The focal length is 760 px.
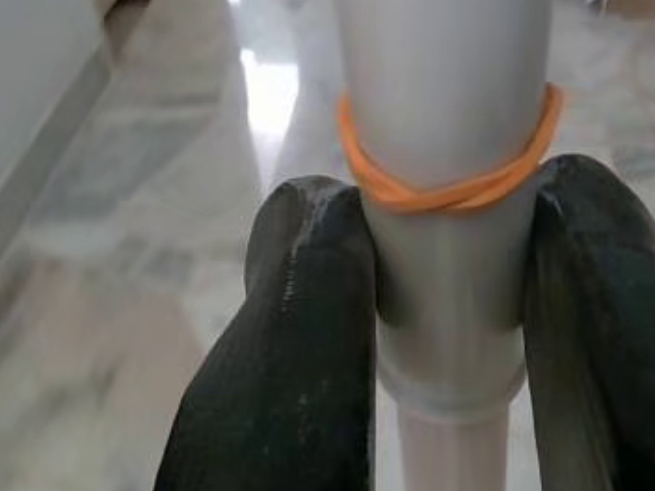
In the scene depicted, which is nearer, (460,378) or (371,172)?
(371,172)

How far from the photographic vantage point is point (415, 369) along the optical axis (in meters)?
0.103

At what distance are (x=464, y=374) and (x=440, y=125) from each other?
0.144 feet

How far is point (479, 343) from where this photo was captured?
0.096 m

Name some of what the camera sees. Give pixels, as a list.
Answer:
- orange rubber band (443, 198)

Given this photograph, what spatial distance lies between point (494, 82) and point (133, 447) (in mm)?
944

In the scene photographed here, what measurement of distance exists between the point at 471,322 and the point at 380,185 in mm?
25

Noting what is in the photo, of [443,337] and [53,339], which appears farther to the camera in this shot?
[53,339]

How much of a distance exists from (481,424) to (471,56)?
66 mm

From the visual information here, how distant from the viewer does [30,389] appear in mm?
1020

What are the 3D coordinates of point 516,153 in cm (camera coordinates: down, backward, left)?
(-0.9, -7.2, -1.8)

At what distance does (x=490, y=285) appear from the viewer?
87 mm

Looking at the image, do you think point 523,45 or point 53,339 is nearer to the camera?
point 523,45

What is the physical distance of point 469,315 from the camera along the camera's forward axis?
3.58 inches

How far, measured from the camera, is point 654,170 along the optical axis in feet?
3.949

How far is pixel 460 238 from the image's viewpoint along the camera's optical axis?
0.079 metres

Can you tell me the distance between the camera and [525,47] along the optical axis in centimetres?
6.5

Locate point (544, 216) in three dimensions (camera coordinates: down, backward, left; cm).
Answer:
(-0.3, -8.7, -2.5)
